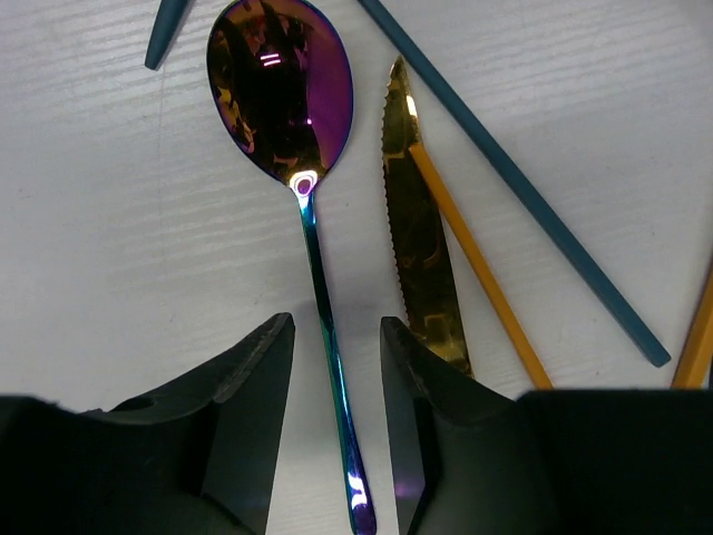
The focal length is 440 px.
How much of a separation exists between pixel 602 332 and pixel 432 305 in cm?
6.6

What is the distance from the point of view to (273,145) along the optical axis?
0.127m

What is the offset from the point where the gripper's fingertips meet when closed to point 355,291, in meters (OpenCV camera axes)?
(0.007, -0.011, 0.005)

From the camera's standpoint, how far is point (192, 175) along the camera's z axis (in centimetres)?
14.1

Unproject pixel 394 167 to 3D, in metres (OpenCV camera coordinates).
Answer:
(0.014, -0.034, 0.138)

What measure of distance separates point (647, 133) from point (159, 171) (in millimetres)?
157

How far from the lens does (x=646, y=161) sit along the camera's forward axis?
0.461 ft

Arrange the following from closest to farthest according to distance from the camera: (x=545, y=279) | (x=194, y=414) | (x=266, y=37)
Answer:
(x=194, y=414), (x=266, y=37), (x=545, y=279)

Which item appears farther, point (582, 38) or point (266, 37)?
point (582, 38)

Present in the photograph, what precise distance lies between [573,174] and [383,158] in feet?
0.206

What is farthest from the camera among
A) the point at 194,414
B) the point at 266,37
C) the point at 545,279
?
the point at 545,279

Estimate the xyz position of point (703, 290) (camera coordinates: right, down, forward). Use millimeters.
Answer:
(127, 6, 156)

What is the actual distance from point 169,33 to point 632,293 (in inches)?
6.92

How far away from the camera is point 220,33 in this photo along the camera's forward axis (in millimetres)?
109

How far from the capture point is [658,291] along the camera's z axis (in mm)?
156

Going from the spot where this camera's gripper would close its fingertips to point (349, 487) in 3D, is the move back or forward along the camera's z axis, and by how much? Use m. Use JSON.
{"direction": "forward", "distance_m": 0.033}

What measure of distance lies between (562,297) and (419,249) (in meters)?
0.056

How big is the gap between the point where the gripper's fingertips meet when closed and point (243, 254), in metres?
0.040

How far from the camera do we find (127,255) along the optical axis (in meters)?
0.150

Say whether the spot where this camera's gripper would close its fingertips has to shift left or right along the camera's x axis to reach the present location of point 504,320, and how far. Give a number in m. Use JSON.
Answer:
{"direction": "right", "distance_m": 0.060}

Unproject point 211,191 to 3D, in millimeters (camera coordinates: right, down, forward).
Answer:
(-46, -27, 143)

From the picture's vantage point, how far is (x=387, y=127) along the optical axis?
13.4cm

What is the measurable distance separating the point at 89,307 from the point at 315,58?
117 millimetres

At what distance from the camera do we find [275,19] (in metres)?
0.106

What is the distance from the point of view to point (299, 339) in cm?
16.1

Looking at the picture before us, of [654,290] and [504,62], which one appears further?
[654,290]
